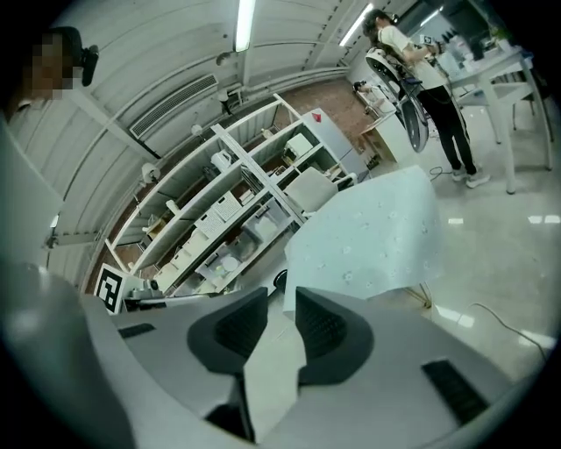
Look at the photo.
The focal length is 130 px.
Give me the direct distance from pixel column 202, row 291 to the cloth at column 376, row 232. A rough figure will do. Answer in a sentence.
They're about 1.5 m apart.
